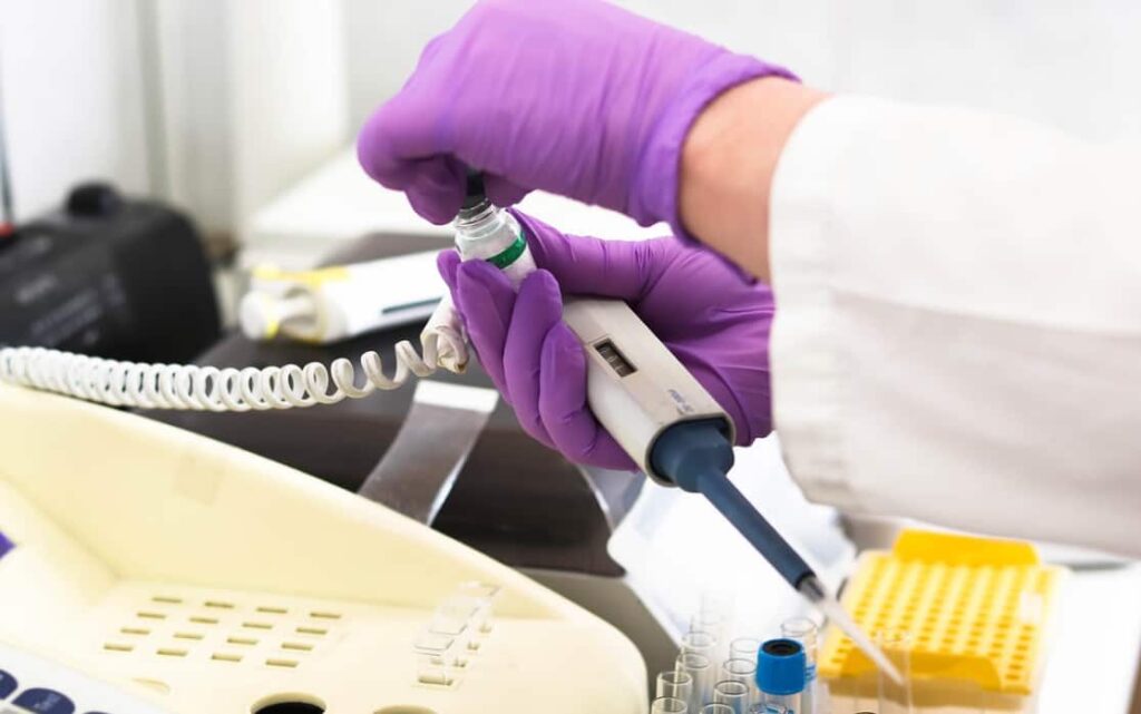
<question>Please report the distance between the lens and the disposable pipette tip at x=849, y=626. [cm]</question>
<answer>That's 79.7 cm.</answer>
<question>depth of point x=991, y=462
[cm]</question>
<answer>78.7 cm or so.</answer>
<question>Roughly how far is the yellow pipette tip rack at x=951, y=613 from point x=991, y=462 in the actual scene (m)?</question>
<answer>Around 0.275 m.</answer>
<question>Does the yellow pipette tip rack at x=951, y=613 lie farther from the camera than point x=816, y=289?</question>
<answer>Yep</answer>
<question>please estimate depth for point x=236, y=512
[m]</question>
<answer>I'd estimate 1.011 m.</answer>
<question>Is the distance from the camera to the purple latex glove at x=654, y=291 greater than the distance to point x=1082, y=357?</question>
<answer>Yep</answer>
